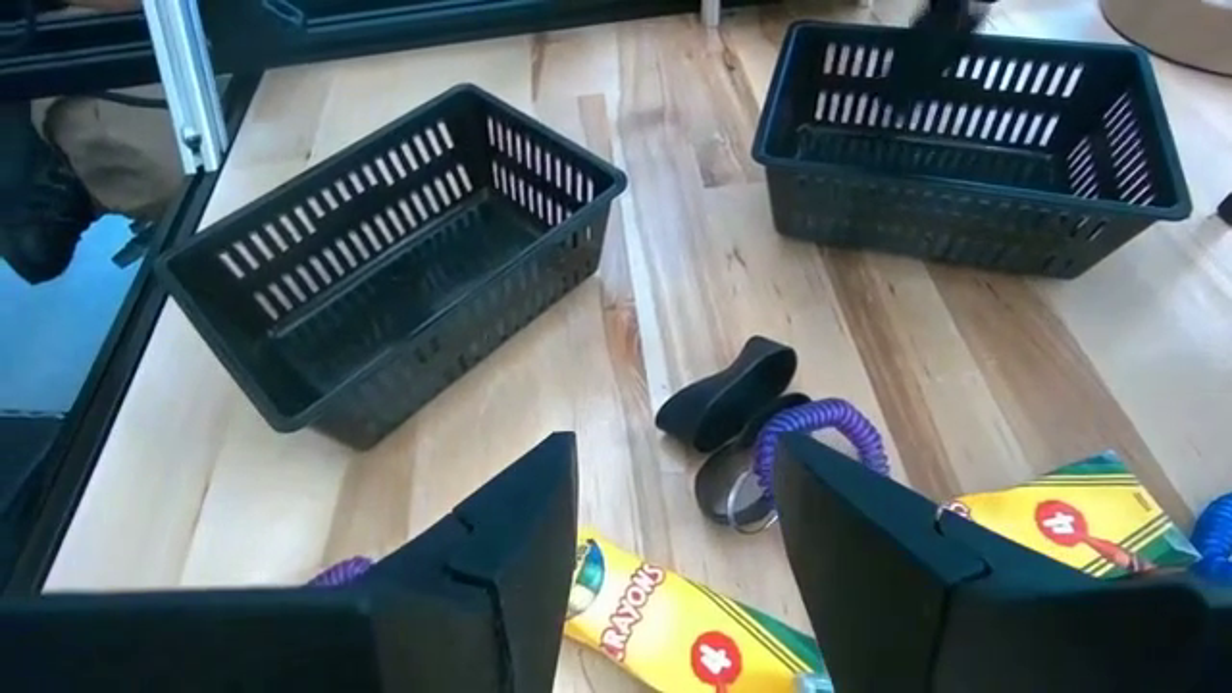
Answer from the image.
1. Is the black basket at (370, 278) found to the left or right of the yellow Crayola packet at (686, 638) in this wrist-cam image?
left
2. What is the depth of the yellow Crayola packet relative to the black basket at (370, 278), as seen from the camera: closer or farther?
closer
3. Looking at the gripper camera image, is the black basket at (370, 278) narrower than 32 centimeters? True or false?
true
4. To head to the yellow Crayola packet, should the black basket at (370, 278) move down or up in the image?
down
